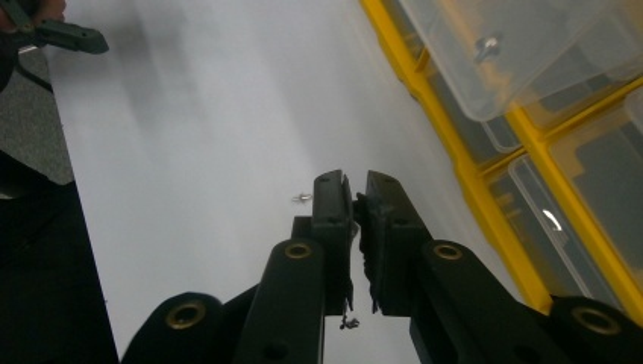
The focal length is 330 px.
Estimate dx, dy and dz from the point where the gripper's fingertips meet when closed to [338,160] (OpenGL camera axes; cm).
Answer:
(1.0, 2.9, -22.8)

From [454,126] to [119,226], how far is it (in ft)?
1.141

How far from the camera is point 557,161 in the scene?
0.206 m

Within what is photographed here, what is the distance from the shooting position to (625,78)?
0.474 ft

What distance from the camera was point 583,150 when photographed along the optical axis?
0.612 feet

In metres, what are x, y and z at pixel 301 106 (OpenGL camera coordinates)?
(-0.021, 0.080, -0.356)

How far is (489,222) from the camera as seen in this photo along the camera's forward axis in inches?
11.60

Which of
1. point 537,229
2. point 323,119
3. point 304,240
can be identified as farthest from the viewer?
point 323,119

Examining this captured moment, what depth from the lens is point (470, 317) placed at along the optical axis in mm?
53

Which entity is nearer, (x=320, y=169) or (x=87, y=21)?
(x=320, y=169)

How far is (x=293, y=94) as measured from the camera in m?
0.360

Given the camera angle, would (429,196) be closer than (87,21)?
Yes

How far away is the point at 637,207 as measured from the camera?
169 mm

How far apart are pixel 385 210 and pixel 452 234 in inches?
10.38

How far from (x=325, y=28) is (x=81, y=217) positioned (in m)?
0.366

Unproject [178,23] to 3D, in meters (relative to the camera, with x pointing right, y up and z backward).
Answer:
(-0.170, 0.188, -0.390)

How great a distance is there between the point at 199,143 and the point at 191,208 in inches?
2.78

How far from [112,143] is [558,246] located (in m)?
0.419

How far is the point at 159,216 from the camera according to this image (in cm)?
33.5

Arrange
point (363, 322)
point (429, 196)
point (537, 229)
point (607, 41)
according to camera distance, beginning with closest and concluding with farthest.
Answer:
point (607, 41), point (537, 229), point (363, 322), point (429, 196)

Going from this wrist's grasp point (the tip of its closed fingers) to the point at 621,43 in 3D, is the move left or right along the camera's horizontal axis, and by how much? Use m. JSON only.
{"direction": "right", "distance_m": 0.119}

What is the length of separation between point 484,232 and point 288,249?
0.289m

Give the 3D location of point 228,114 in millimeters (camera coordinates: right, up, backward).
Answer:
(-101, 73, -359)

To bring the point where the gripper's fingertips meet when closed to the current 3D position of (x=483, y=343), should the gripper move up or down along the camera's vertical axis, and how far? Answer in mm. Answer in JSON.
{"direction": "down", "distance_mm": 17}

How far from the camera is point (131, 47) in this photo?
38.5cm

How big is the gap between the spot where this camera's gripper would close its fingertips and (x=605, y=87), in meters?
0.144
